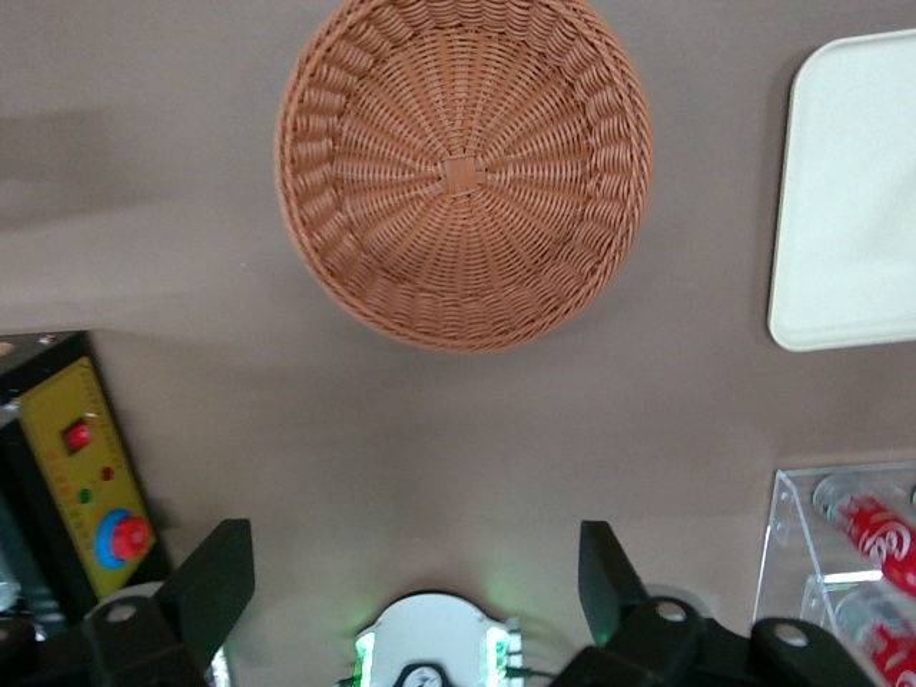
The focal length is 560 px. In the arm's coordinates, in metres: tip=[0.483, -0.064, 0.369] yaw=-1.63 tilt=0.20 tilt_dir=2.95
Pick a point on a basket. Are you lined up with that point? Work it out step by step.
Basket: pixel (465, 139)
Where the gripper would land: (456, 265)
Gap right in the picture: about 0.009 m
Gap up in the picture: about 0.106 m
Picture right, in the arm's axes = (cos(yaw), sin(yaw)) = (cos(-1.63), sin(-1.63)) = (-0.059, -0.998)
Picture up, in the arm's axes = (-sin(yaw), cos(yaw)) = (0.998, -0.059)
Move = gap right * picture right + gap up * picture up = 0.009 * (-0.059, -0.998) + 0.106 * (0.998, -0.059) = (0.105, -0.015) m
Goal = tip + move = (0.483, -0.064) + (0.105, -0.015) = (0.588, -0.079) m
Length of the move = sqrt(0.105^2 + (-0.015)^2) = 0.106 m
Lined up (within 0.02 m)? 0.106 >= 0.02, so no
